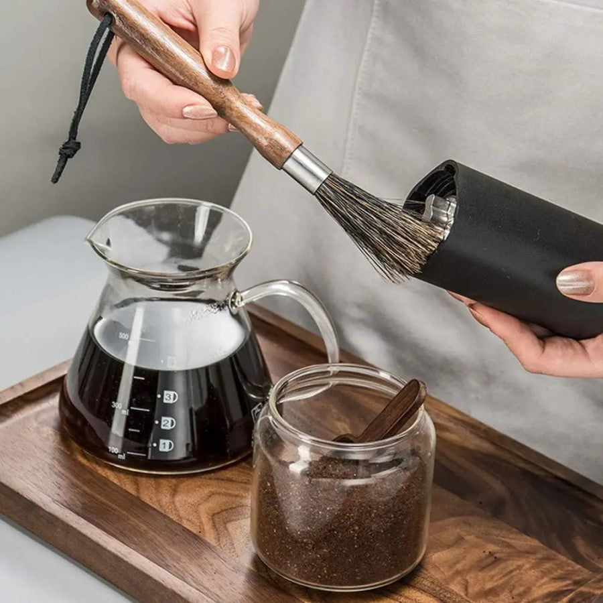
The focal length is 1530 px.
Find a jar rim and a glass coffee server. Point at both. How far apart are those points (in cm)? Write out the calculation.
Jar rim: pixel (329, 378), depth ≈ 78.1 cm
Glass coffee server: pixel (173, 342), depth ≈ 78.6 cm
Gap across the image ≈ 8.2 cm
Depth gap = 78.6 - 78.1 = 0.5 cm
Total distance = √(gap across the image² + depth gap²) = √(8.2² + 0.5²) = 8.2 cm
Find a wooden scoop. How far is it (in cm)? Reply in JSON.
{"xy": [391, 415], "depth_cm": 73.6}
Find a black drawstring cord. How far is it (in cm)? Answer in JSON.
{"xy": [85, 93], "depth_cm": 75.2}
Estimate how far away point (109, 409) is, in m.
0.787
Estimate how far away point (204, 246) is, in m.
0.854
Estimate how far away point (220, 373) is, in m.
0.788
